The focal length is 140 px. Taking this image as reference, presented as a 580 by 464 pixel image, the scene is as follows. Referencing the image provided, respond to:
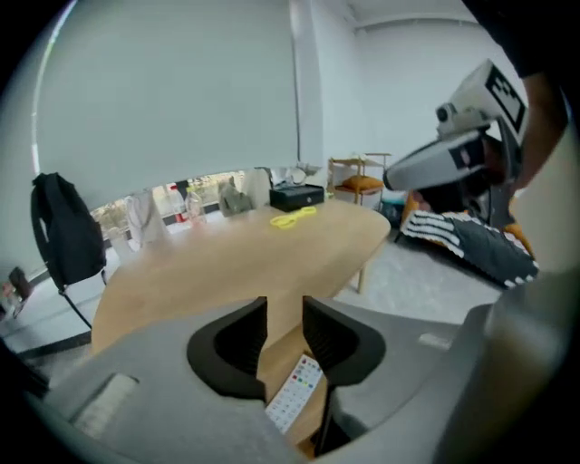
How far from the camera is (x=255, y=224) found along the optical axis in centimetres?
49.0

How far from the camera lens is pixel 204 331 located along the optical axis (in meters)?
0.054

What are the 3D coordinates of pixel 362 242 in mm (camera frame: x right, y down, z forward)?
(212, 35, 355)

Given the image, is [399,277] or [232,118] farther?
[399,277]

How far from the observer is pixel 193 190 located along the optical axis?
570 millimetres

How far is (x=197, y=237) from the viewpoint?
0.412m

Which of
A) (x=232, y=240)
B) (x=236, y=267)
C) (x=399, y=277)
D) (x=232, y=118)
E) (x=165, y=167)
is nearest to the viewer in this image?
(x=236, y=267)

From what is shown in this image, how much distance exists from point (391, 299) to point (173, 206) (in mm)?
1302

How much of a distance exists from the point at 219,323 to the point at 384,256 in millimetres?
1219

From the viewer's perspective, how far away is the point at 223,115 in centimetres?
62.1

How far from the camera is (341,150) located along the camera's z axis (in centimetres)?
107.4

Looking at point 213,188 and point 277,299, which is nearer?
point 277,299

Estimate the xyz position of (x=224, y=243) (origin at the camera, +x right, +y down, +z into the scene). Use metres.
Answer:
(-0.184, 0.039, 0.379)

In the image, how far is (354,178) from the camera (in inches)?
43.46

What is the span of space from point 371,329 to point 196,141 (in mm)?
919

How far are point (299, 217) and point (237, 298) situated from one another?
14.96 inches

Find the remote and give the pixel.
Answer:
(294, 395)

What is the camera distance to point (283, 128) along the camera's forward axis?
0.923 m
